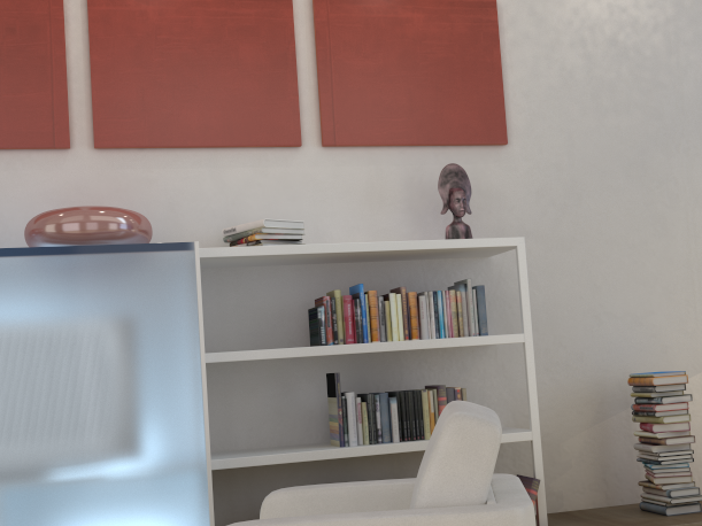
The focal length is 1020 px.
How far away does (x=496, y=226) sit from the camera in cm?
536

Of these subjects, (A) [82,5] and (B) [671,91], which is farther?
(B) [671,91]

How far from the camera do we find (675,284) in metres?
5.58

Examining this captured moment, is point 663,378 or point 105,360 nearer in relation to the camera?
point 105,360

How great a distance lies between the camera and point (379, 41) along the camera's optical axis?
5.28 meters

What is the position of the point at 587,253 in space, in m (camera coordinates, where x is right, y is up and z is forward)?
(1.28, 0.05, 5.47)

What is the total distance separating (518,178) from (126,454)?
99.9 inches

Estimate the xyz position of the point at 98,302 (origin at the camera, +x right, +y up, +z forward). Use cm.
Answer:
(-103, -16, 416)

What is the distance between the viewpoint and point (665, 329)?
554cm

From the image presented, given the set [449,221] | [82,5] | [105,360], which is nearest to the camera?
[105,360]

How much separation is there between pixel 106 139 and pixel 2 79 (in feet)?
1.76

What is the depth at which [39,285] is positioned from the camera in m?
4.11

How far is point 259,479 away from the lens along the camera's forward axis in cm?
491

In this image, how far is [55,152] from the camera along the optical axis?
4.85m

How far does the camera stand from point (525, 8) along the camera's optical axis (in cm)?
555

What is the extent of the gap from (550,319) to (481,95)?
4.06 ft

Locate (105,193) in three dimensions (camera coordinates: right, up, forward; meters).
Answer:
(-1.17, 0.33, 4.89)

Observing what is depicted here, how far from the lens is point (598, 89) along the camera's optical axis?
221 inches

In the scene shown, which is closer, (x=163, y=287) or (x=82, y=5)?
(x=163, y=287)

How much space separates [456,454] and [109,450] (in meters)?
1.77

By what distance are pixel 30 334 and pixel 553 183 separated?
284cm

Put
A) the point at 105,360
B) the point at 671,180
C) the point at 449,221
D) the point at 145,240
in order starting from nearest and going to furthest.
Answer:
the point at 105,360 → the point at 145,240 → the point at 449,221 → the point at 671,180

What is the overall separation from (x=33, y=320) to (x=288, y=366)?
4.45 ft
